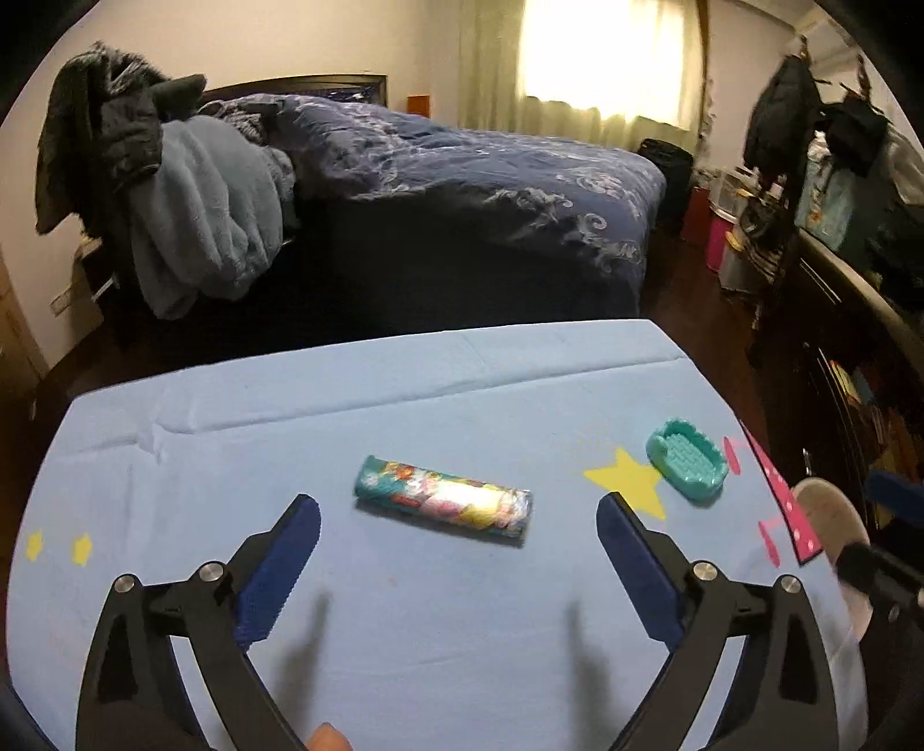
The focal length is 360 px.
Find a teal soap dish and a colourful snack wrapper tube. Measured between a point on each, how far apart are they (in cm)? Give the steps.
Teal soap dish: at (686, 467), depth ≈ 16.5 cm
Colourful snack wrapper tube: at (441, 509), depth ≈ 14.5 cm
Difference in the image plane ≈ 13.6 cm
Depth difference = 16.5 - 14.5 = 2.0 cm
Distance = √(difference in the image plane² + depth difference²) = √(13.6² + 2.0²) = 13.7 cm
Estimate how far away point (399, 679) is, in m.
0.100
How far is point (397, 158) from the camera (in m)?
0.550
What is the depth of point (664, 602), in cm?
6.3
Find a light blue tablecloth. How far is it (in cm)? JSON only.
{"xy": [403, 635], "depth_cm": 11.4}
